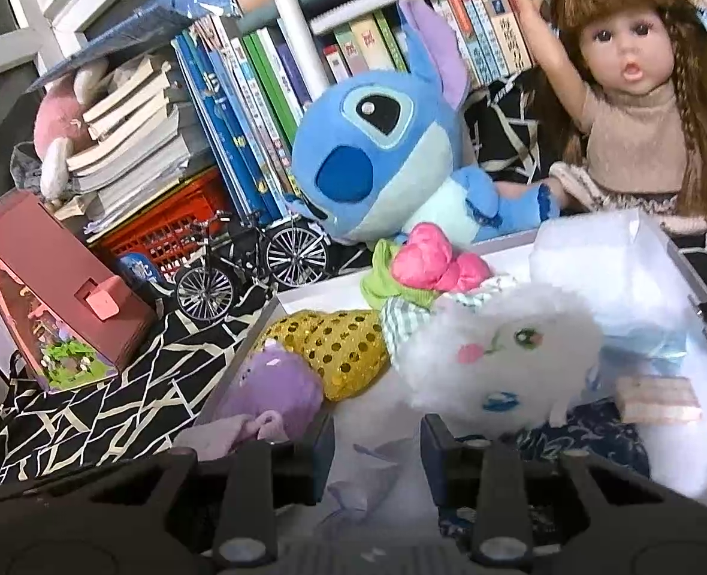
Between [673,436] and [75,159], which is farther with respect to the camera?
[75,159]

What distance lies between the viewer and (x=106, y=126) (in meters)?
0.478

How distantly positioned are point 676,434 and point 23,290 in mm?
634

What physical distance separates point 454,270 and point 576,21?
19.2 cm

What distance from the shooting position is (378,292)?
292 mm

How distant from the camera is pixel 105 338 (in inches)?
18.29

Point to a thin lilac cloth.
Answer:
(362,484)

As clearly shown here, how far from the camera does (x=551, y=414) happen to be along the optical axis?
16.0cm

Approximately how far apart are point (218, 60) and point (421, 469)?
1.352 ft

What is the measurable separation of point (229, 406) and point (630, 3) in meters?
0.362

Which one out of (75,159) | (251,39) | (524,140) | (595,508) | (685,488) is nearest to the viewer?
(595,508)

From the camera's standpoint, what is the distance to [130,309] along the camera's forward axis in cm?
51.5

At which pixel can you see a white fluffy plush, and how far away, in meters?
(500,358), 0.166 meters

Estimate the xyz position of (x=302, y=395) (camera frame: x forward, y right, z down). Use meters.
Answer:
(0.241, -0.029, 0.059)

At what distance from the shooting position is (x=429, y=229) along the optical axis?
26.3 cm

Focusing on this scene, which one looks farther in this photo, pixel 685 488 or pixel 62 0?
pixel 62 0

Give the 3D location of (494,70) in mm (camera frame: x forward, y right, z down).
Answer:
(374, 130, -208)

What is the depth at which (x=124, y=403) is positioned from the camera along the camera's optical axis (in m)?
0.399

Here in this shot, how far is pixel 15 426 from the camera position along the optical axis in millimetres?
434
